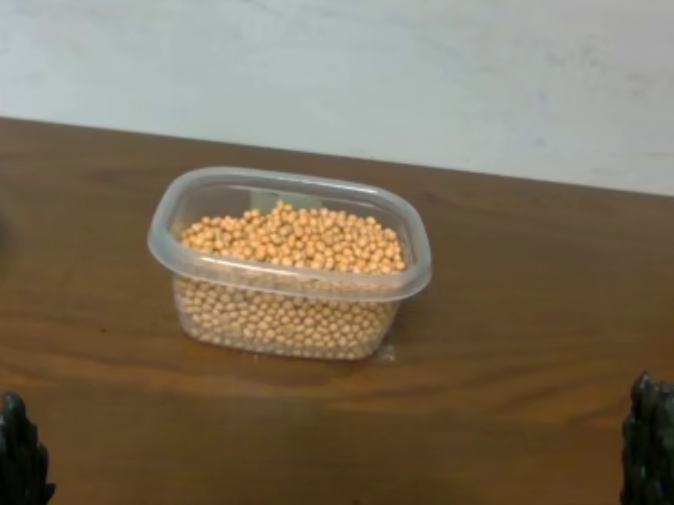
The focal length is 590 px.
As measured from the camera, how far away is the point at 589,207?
60.7 centimetres

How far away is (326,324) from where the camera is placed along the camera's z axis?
0.33 meters

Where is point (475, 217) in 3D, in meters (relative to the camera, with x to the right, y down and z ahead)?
(0.127, -0.033, 0.546)

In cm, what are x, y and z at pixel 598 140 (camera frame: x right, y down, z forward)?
(28.1, -12.0, 63.8)

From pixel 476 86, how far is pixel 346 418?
402 mm

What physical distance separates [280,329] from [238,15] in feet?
1.12

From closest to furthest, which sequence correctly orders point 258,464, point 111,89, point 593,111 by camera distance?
point 258,464, point 111,89, point 593,111

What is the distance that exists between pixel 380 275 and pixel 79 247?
22.8 centimetres

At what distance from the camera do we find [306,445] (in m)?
0.30

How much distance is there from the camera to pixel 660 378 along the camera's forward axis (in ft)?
1.27

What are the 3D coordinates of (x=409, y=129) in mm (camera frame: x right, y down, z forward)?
(75, -128, 613)

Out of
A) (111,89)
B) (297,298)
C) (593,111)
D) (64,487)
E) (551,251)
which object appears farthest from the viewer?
(593,111)

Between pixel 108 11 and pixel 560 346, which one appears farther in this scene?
pixel 108 11

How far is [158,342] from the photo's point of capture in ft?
1.13

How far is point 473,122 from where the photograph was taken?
0.62 metres

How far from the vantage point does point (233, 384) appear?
12.85 inches

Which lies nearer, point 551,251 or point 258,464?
point 258,464

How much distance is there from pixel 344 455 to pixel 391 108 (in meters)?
0.40

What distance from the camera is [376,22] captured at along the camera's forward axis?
21.84 inches

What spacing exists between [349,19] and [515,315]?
315mm

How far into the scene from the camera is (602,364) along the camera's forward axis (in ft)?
1.29

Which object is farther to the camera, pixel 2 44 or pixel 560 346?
pixel 2 44

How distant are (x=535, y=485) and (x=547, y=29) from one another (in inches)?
17.45
